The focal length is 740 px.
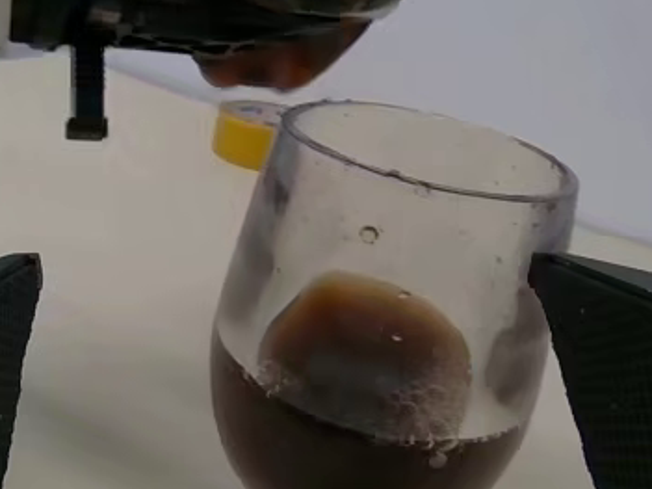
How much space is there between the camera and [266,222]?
15.9cm

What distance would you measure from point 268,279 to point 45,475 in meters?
0.171

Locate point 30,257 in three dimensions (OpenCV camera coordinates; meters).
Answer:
(-0.040, 0.002, 0.095)

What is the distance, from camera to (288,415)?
0.152 meters

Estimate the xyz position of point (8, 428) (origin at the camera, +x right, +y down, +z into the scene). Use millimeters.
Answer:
(-37, 22, 83)

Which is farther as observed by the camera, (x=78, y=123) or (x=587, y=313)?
(x=78, y=123)

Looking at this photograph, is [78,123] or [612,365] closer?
[612,365]

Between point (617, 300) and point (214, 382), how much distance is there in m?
0.104

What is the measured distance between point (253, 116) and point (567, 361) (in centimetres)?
54.6

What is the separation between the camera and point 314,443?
0.151 meters

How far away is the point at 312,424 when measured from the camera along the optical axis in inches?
5.91

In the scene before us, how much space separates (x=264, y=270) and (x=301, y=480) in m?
0.044

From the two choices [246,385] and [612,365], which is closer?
[612,365]

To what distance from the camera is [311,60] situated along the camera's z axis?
0.225 meters

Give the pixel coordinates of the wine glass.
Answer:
(389, 335)

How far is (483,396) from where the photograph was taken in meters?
0.153

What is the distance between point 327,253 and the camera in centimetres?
14.8

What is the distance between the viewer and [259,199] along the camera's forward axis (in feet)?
0.536
